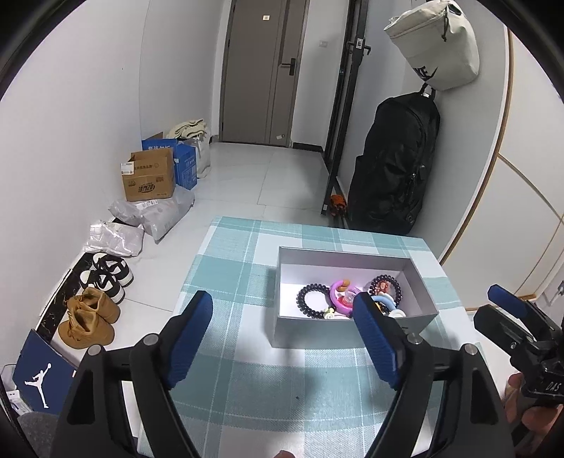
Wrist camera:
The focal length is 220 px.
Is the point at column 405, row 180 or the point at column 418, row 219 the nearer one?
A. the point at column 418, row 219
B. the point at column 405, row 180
B.
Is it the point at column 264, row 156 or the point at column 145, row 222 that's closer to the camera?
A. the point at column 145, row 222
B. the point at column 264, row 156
A.
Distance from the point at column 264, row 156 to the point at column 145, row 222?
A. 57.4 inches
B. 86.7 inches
A.
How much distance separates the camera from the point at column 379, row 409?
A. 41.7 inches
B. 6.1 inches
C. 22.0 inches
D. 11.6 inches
B.
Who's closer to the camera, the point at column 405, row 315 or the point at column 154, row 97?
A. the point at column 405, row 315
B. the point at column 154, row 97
A.
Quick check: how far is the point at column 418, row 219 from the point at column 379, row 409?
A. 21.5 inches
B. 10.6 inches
A.
